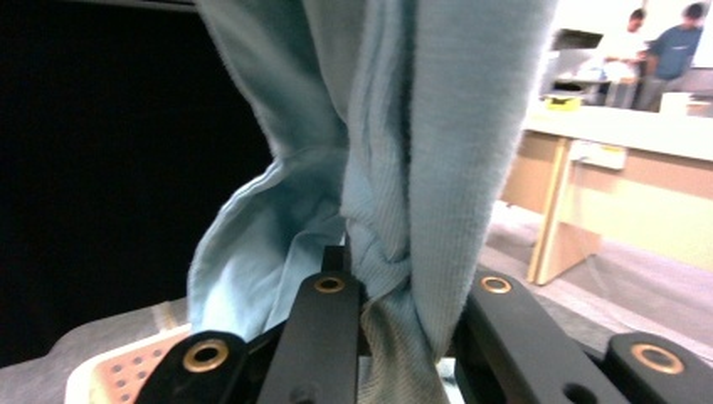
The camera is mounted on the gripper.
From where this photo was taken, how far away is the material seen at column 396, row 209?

Depth: 71 mm.

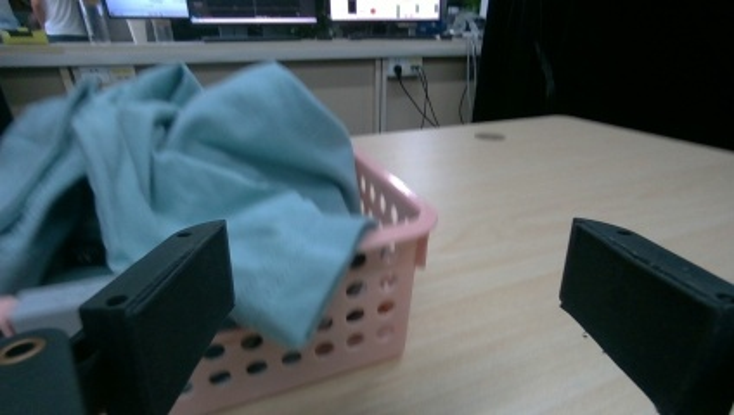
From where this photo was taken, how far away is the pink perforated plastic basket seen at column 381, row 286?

Depth: 164 mm.

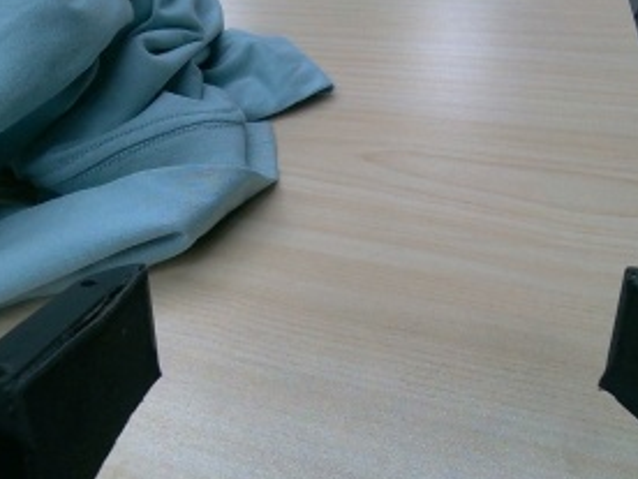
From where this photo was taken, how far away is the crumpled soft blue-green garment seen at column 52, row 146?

Depth: 188 mm.

